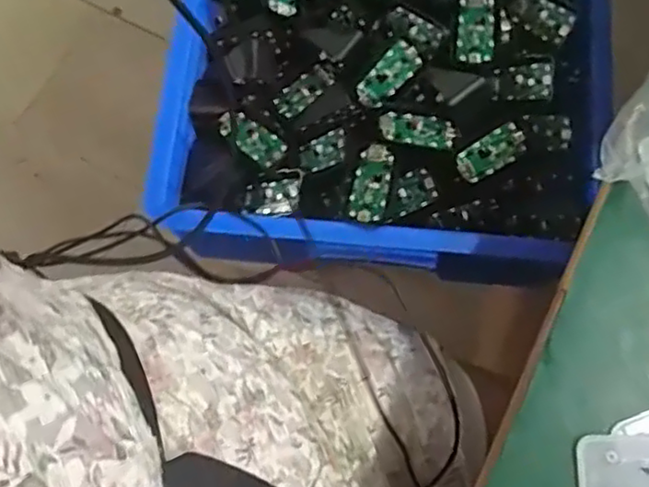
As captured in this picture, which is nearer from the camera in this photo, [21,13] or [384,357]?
[384,357]

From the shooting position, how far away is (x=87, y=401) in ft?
0.80

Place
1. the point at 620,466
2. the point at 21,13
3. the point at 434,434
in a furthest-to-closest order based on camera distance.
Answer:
the point at 21,13
the point at 434,434
the point at 620,466

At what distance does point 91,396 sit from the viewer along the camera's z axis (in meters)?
0.25

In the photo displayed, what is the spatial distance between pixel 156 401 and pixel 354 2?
0.41m

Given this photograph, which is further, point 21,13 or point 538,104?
point 21,13

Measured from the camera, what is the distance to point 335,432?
49.4cm

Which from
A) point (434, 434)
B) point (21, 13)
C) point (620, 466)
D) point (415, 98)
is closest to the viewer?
point (620, 466)

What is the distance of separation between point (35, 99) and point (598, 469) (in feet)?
3.62

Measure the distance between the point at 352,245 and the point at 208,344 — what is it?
169 millimetres

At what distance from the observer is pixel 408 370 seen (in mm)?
526

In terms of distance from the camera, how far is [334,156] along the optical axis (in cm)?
55.3

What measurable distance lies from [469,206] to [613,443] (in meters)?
0.24

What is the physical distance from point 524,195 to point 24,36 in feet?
3.08

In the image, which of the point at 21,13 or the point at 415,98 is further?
the point at 21,13

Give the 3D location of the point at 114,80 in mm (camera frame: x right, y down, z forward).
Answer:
(-389, -304, 1174)

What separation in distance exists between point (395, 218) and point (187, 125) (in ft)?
0.67

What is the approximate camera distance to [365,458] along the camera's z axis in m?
0.49

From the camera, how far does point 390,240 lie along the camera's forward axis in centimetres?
54.0

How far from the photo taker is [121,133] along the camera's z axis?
1.20m

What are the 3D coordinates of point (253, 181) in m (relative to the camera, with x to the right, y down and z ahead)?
(-0.064, -0.057, 0.580)

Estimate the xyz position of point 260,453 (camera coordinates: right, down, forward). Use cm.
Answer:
(-3.7, 12.3, 39.0)

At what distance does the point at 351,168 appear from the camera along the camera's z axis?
21.34 inches
